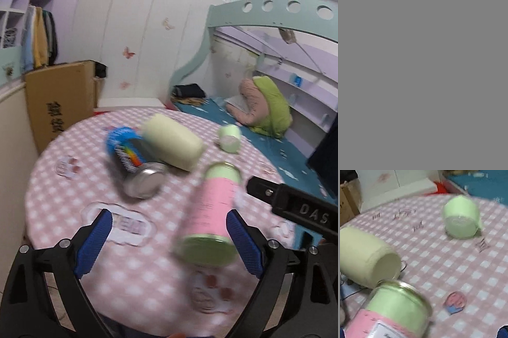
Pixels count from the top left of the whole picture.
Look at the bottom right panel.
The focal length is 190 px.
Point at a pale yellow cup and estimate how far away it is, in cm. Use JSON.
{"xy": [364, 258], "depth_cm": 23.0}
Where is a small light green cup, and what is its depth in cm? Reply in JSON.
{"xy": [461, 217], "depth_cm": 27.3}
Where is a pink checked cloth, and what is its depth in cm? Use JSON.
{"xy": [480, 289], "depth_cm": 22.6}
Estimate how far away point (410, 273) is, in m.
0.281
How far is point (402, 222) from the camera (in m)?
0.402
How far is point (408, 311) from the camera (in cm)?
16.6
